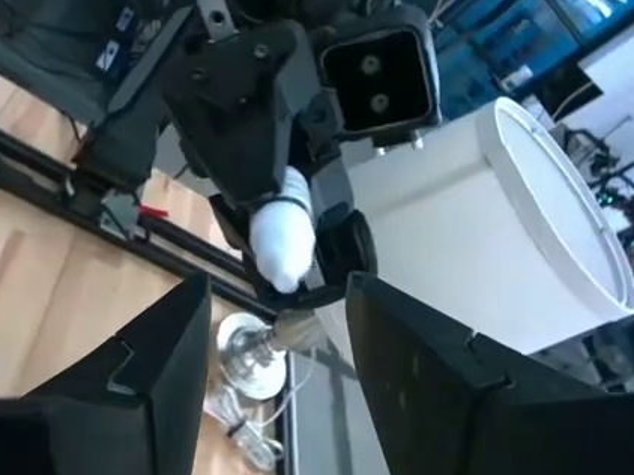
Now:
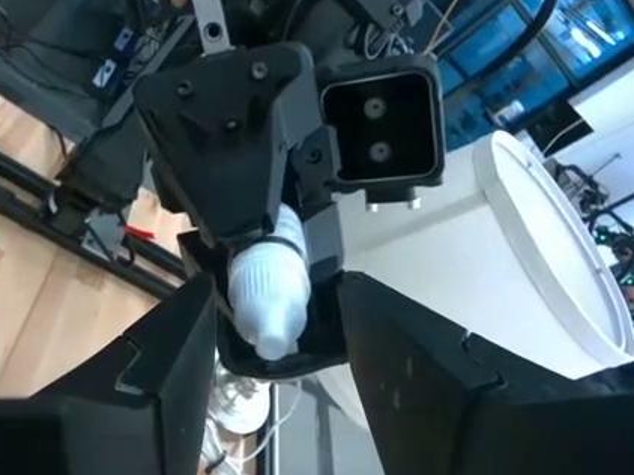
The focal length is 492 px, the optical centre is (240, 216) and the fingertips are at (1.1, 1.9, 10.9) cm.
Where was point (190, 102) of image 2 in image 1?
[205, 86]
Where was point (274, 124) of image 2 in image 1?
[277, 97]
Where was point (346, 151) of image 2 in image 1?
[348, 106]
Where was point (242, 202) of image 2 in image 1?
[254, 169]
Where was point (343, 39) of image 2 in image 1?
[347, 4]
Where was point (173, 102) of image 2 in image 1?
[191, 87]
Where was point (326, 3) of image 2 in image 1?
out of view
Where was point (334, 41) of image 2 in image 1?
[338, 6]
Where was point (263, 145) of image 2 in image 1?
[269, 117]
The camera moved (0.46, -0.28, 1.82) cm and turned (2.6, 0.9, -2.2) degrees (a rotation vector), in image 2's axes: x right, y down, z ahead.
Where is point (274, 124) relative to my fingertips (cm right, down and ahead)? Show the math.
Match in image 1: (277, 97)
Lens distortion: small
With the camera's turn undone = (277, 97) rotated by (-2.6, -0.9, 2.2) degrees = (273, 122)
Shift in y = 122 - 124 = -2 px, too small to triangulate
Depth ~ 14.4 cm
Right of the camera = (x - centre x) * depth / focal length = (274 - 240) * 14.4 / 492 = 1.0 cm
Down from the camera = (y - centre y) * depth / focal length = (124 - 216) * 14.4 / 492 = -2.7 cm
From the fingertips = (right, down, depth) - fingertips = (1.0, -2.7, 14.4) - (1.1, 1.9, 10.9) = (-0.1, -4.6, 3.5) cm
Would closing now pinch that exact spot? no
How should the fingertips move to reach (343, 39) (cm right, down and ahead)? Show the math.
Match in image 1: (347, 4)
Lens distortion: small
With the camera's turn undone = (347, 4) rotated by (-2.6, -0.9, 2.2) degrees = (345, 35)
Shift in y = 35 - 39 = -4 px, too small to triangulate
Depth ~ 21.6 cm
Right of the camera = (x - centre x) * depth / focal length = (343 - 240) * 21.6 / 492 = 4.5 cm
Down from the camera = (y - centre y) * depth / focal length = (39 - 216) * 21.6 / 492 = -7.8 cm
From the fingertips = (right, down, depth) - fingertips = (4.5, -7.8, 21.6) - (1.1, 1.9, 10.9) = (3.4, -9.7, 10.7) cm
Would closing now pinch that exact spot? no
